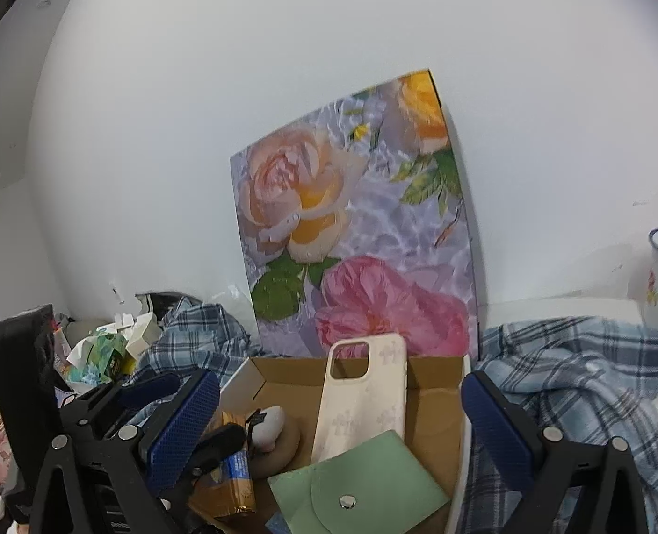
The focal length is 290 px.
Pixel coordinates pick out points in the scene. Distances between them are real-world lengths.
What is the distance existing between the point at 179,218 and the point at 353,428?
520 millimetres

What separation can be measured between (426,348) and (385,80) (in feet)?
1.004

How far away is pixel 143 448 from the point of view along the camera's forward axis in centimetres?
5.5

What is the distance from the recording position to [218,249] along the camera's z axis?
0.513 m

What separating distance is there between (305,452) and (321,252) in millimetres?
211

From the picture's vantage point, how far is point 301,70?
1.039 feet

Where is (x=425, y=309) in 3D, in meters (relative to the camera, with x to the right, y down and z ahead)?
(0.094, 0.041, 0.266)

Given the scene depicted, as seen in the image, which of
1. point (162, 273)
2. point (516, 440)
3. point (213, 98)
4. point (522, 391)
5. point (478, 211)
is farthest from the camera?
point (162, 273)

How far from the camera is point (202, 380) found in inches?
3.57

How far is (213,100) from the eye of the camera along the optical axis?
387 mm

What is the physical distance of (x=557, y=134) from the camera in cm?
22.1

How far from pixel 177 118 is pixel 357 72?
347 millimetres

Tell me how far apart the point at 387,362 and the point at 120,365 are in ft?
1.683

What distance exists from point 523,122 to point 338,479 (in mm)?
375

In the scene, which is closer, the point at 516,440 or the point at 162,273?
the point at 516,440

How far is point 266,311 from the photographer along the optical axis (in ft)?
1.278

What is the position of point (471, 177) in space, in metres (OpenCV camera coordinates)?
(0.162, -0.106, 0.291)

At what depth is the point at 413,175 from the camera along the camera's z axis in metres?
0.254

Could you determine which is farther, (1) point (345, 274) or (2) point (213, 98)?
(2) point (213, 98)

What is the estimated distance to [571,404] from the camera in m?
0.124

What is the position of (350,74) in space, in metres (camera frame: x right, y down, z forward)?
(0.024, -0.239, 0.296)

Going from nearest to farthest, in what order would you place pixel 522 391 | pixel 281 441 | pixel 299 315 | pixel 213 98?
pixel 522 391 < pixel 281 441 < pixel 299 315 < pixel 213 98
